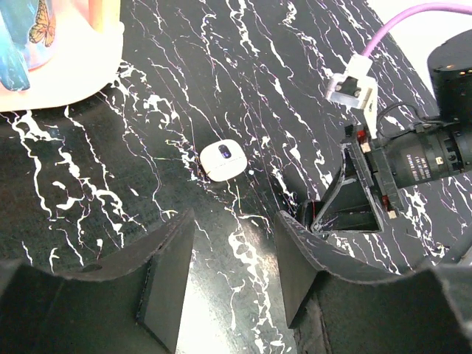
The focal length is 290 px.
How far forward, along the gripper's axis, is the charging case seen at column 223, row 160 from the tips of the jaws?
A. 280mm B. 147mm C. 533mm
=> B.
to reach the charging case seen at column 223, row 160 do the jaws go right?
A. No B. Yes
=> A.
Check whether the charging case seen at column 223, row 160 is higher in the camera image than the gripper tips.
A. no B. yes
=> B.
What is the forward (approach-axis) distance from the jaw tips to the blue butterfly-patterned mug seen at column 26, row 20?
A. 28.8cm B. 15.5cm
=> B.
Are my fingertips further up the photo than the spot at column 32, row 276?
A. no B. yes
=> B.
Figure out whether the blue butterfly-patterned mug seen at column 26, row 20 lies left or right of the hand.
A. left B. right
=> A.
